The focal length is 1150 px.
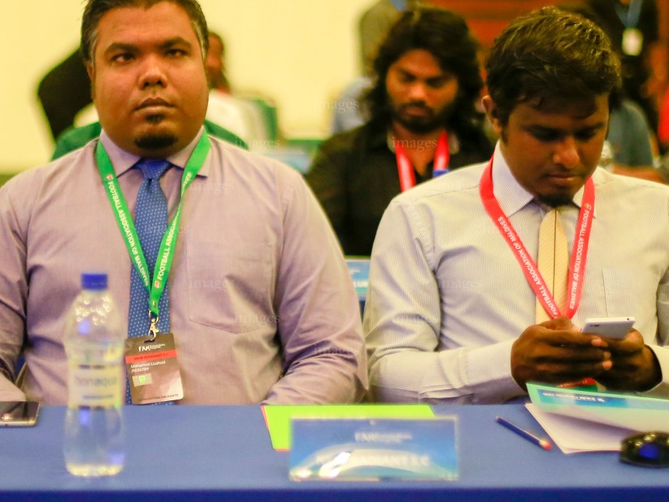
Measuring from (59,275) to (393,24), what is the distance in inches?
60.8

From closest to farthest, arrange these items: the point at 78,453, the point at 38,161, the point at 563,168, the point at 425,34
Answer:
1. the point at 78,453
2. the point at 563,168
3. the point at 425,34
4. the point at 38,161

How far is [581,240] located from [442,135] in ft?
3.96

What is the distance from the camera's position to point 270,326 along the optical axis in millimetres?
2034

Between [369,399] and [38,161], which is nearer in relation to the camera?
[369,399]

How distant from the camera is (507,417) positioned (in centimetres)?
156

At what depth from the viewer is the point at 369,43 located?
222 inches

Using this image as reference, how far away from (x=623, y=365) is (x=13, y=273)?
101cm

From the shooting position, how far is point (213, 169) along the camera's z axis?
206 cm

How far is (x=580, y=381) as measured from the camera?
5.82 feet

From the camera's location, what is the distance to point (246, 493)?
1.26m

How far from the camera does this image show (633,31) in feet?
26.4

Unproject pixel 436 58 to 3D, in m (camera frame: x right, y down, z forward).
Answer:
(0.27, -0.51, 3.03)

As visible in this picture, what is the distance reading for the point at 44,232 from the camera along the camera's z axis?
1.94m

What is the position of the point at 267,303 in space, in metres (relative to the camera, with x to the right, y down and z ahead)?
(-0.12, 0.09, 2.02)

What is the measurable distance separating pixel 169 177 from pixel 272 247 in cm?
22

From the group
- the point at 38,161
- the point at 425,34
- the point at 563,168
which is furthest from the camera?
the point at 38,161

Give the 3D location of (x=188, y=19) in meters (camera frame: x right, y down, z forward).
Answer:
(-0.26, -0.41, 2.04)

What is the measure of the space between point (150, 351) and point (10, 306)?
0.27 metres

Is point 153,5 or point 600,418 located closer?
point 600,418

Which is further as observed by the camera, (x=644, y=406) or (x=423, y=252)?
(x=423, y=252)

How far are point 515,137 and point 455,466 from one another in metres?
0.78

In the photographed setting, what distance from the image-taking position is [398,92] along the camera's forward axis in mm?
3058
